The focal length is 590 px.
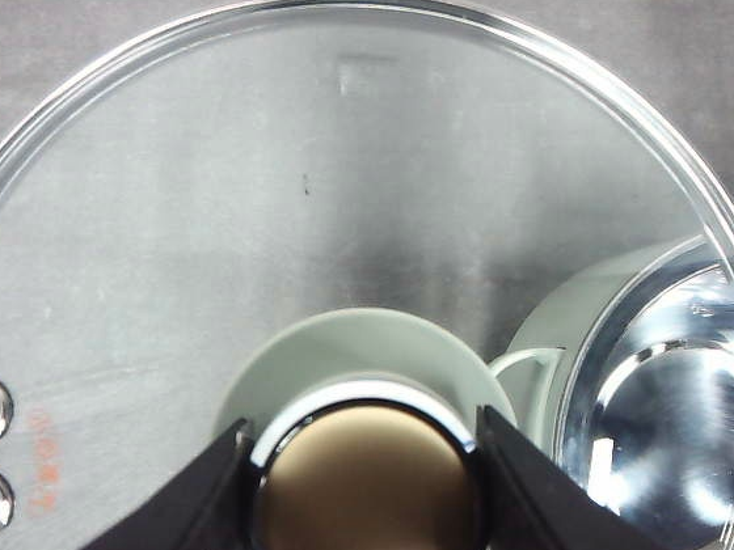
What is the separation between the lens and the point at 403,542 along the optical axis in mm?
91

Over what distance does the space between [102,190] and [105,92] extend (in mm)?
269

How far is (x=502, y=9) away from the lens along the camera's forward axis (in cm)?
45.1

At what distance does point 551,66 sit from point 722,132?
1.087 ft

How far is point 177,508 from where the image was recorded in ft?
0.252

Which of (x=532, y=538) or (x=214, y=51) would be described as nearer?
(x=532, y=538)

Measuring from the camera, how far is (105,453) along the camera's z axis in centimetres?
38.7

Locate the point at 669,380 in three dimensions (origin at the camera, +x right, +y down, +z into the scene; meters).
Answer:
(0.183, 0.064, 0.358)

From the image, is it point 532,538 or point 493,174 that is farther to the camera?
point 493,174

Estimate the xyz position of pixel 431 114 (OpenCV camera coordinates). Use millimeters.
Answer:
(47, -117, 435)

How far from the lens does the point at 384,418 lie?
0.094 meters

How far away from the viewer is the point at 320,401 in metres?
0.095

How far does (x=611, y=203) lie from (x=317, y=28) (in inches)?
9.81

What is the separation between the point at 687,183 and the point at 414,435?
0.424 ft

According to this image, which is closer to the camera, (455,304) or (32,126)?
(32,126)

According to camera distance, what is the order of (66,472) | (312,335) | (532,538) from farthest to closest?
(66,472) → (312,335) → (532,538)

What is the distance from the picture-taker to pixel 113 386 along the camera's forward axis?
39.5 centimetres

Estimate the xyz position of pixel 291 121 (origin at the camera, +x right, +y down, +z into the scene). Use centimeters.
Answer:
(-5.4, -11.1, 43.2)

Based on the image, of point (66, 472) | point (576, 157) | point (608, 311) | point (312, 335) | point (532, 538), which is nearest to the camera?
point (532, 538)

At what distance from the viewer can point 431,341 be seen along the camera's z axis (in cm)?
11.9

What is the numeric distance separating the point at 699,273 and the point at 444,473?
0.238 metres

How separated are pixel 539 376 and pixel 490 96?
239 mm

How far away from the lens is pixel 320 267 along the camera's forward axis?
1.356 ft
